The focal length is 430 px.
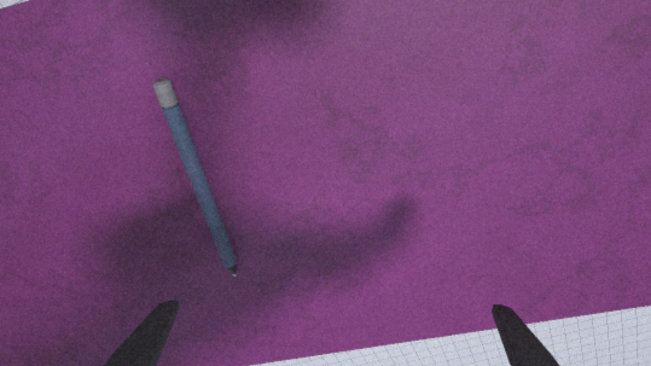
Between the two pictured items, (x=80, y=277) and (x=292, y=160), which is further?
(x=80, y=277)

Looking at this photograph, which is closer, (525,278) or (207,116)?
(207,116)

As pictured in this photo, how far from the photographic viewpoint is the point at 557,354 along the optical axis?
0.926ft

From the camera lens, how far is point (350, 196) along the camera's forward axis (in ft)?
0.708

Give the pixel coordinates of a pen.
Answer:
(195, 169)

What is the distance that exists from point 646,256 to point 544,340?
0.272ft

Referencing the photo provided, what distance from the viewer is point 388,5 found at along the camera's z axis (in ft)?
0.541

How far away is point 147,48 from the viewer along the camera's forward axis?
7.04 inches

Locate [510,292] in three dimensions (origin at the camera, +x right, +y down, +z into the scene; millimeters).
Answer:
(109, 65, 250)

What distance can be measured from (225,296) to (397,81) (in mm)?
162

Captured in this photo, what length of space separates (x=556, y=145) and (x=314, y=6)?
0.125 metres

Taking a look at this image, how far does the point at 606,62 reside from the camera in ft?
0.567

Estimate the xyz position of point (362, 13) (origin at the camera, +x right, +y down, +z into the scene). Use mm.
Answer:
(15, -65, 167)

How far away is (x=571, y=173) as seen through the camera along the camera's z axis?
0.203 metres

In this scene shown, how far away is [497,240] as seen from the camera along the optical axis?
0.750 feet

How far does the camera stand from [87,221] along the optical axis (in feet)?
0.758

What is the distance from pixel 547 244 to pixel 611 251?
1.45 inches

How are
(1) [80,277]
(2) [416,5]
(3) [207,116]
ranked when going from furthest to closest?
(1) [80,277]
(3) [207,116]
(2) [416,5]
